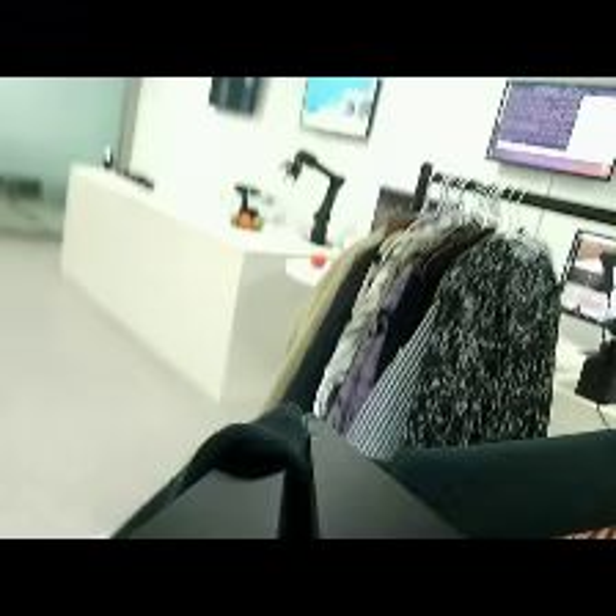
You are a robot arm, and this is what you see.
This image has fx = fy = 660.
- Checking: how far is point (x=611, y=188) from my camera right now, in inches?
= 124.9
